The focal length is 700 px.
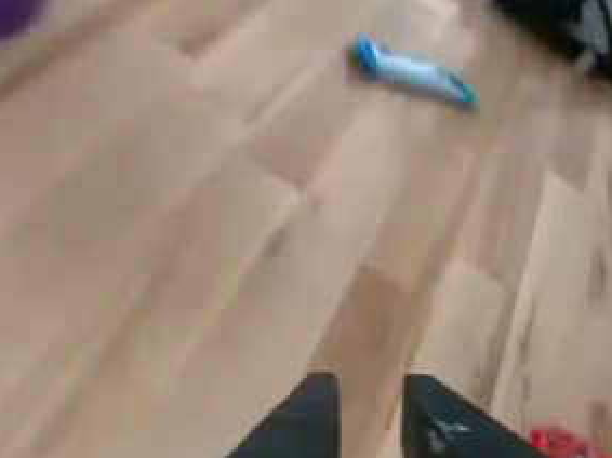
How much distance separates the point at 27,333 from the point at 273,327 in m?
0.101

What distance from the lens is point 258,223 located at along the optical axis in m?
0.340

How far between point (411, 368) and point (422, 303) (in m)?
0.043

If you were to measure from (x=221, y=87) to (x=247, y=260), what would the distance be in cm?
12.0

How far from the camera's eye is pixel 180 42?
0.406m

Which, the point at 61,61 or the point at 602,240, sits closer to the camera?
the point at 61,61

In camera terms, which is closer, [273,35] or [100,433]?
[100,433]

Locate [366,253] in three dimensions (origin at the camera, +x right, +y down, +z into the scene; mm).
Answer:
(31, 13, 360)

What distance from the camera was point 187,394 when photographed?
265 mm

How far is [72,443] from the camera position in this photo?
23.4cm

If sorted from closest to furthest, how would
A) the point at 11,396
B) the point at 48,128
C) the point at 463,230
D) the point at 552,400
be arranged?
the point at 11,396 → the point at 48,128 → the point at 552,400 → the point at 463,230

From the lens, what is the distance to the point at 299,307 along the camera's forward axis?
31.7cm

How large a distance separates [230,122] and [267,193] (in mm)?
49

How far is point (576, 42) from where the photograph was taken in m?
0.638

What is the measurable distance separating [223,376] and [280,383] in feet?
0.080

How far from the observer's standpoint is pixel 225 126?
37.5 centimetres

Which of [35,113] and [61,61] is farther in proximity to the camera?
[61,61]

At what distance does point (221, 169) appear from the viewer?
354 millimetres

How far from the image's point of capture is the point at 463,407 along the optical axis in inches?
3.62

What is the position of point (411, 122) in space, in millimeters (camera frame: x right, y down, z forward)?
(68, -68, 459)

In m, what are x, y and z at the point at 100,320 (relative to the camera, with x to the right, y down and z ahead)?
(-0.079, 0.036, 0.269)

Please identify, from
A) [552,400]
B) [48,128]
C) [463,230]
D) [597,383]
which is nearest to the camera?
[48,128]

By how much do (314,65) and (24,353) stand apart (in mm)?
271
